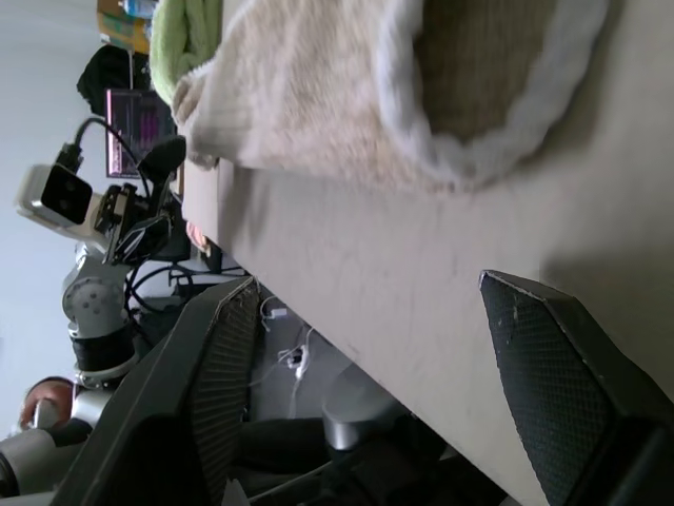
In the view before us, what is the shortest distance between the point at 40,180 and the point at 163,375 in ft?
1.09

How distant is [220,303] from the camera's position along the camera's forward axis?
0.08 m

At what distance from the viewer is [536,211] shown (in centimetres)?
9.5

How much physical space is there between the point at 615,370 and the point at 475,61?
6.7cm

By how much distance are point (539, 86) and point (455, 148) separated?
2.2 centimetres

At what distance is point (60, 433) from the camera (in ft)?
1.29

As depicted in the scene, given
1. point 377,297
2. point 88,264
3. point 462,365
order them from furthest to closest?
point 88,264
point 377,297
point 462,365

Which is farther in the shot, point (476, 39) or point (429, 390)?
point (429, 390)

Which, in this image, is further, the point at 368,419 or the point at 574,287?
the point at 368,419

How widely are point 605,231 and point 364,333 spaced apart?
0.326 ft

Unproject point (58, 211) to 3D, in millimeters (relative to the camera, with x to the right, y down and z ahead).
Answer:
(-216, -31, 322)

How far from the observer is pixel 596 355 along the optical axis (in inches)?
2.49

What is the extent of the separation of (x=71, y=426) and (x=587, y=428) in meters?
0.48

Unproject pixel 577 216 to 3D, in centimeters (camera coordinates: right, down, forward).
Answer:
(5.1, -0.7, 8.7)

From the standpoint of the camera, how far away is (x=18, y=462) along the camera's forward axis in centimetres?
35.4

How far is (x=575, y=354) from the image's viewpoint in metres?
0.07

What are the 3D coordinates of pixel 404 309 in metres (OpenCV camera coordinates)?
(0.023, 0.019, 0.140)

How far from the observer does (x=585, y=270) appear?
0.09m

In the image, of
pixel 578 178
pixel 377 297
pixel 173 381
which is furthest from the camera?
pixel 377 297

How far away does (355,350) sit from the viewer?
173 mm

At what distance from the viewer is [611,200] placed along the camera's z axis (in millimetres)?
81

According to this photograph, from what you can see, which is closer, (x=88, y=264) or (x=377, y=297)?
(x=377, y=297)
